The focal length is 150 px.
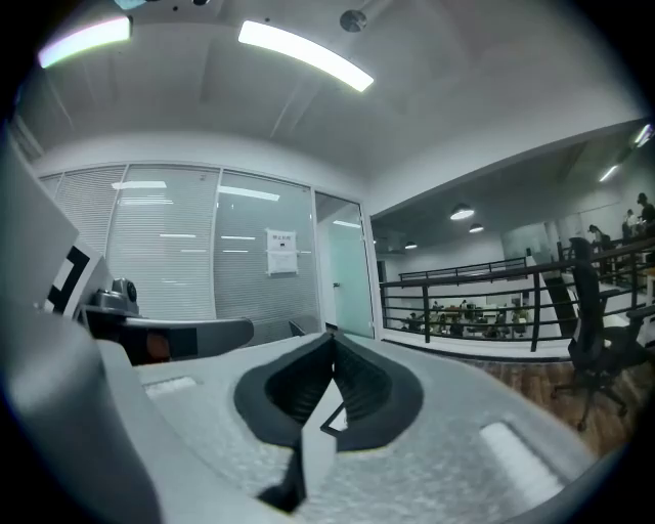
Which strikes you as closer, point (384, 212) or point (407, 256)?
point (384, 212)

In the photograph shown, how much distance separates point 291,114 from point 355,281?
2.932 m

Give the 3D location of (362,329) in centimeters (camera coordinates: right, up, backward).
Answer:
(58.5, -130.9, -260.9)

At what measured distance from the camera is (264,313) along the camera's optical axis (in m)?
1.521

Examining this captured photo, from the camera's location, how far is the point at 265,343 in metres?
1.466

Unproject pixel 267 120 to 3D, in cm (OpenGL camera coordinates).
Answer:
(-94.4, 205.4, -181.7)

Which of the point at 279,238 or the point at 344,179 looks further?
the point at 344,179

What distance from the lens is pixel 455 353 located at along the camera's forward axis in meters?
1.475

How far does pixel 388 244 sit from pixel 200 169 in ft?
20.752

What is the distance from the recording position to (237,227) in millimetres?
1495

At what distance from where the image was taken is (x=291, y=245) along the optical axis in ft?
5.954

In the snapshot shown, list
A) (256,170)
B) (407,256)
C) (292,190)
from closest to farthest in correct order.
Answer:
(256,170)
(292,190)
(407,256)

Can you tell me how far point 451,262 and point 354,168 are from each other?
6464mm

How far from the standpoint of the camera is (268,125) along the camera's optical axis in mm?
1827

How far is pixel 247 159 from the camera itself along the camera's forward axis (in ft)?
5.319

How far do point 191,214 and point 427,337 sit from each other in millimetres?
3322

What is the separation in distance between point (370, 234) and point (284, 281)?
68.19 inches

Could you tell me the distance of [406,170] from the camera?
84.90 inches

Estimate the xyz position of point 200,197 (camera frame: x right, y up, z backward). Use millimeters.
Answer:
(-1354, 615, -1288)

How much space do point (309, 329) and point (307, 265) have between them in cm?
77.9

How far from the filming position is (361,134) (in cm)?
252.9

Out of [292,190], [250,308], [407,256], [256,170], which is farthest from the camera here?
[407,256]
